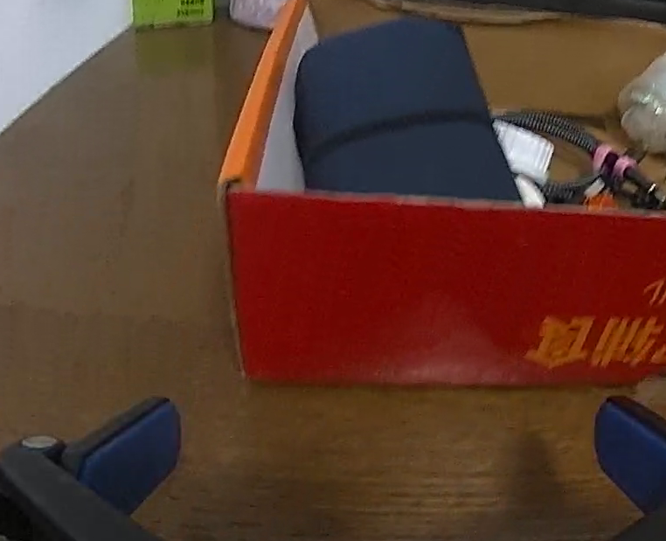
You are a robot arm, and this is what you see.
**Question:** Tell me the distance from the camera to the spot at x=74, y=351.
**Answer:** 21.7 cm

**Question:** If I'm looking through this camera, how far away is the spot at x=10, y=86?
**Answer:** 69.9 cm

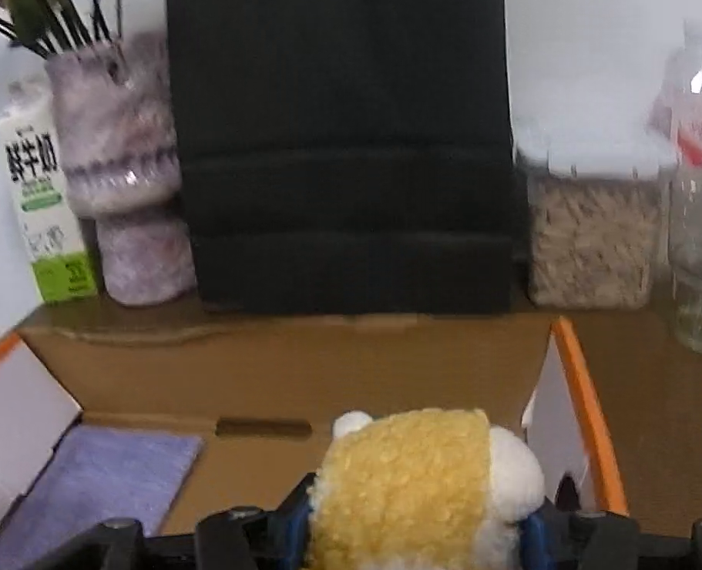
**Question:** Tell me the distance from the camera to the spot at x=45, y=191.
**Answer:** 51.1 cm

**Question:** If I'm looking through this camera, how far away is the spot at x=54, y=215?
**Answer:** 52.2 cm

